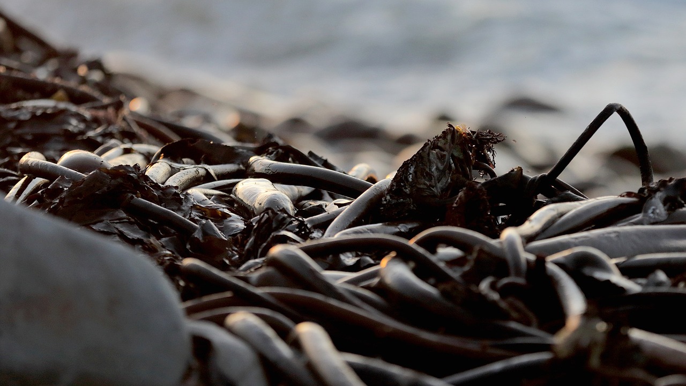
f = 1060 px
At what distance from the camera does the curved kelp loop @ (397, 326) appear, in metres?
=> 0.880 m.
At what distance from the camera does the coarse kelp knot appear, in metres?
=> 1.185 m.
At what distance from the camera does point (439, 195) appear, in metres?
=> 1.184 m.
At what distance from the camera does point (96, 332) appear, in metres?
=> 0.803 m.
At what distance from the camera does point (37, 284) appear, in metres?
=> 0.800 m.
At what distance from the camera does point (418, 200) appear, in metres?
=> 1.193 m.
